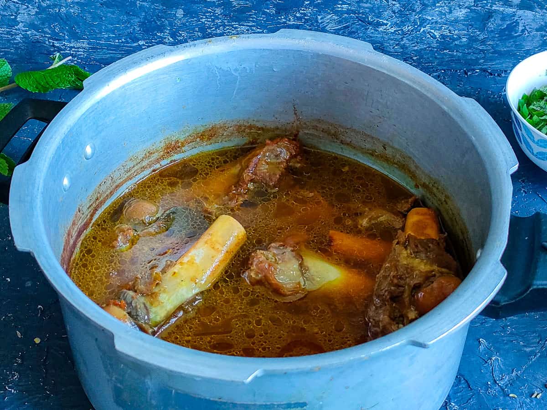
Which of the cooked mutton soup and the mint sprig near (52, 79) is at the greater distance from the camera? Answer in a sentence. Measured from the camera, the farther of the cooked mutton soup and the mint sprig near (52, 79) is the mint sprig.
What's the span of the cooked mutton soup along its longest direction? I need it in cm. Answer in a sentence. Measured end to end, the cooked mutton soup is approximately 20.0 centimetres.
